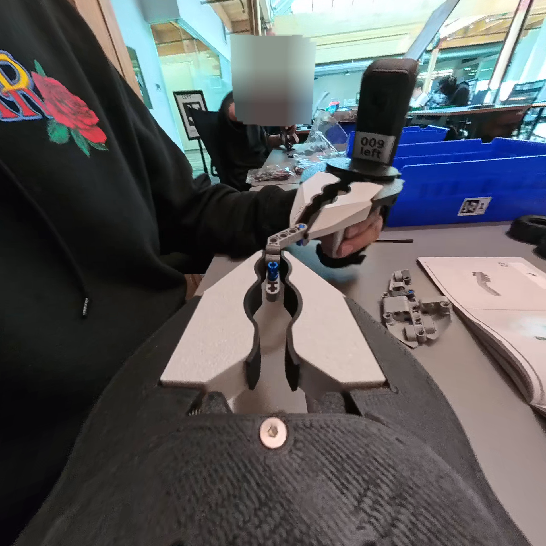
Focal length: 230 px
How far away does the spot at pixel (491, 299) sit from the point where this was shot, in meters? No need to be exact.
0.24 m
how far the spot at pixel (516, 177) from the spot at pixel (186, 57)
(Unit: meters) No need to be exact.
6.05 m
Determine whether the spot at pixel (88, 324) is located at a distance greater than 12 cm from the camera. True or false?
true
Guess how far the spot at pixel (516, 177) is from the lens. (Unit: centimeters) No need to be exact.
34 cm
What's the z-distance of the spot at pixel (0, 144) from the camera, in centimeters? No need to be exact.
15 cm
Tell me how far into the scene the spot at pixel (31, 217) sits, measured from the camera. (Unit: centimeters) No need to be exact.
17 cm
